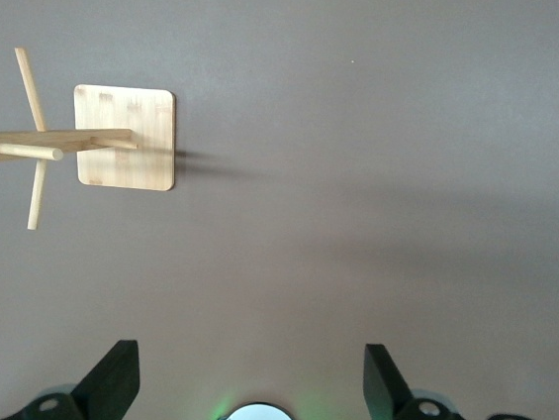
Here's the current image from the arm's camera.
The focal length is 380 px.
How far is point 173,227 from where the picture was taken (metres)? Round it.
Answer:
0.66 m, roughly.
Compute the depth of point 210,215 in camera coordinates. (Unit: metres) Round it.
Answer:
0.65 m from the camera.
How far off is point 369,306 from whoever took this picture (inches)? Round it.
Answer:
Depth: 27 in.
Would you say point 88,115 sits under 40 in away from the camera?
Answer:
yes
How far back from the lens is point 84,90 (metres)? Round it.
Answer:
0.61 m, roughly.
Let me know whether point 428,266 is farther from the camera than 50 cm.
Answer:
yes
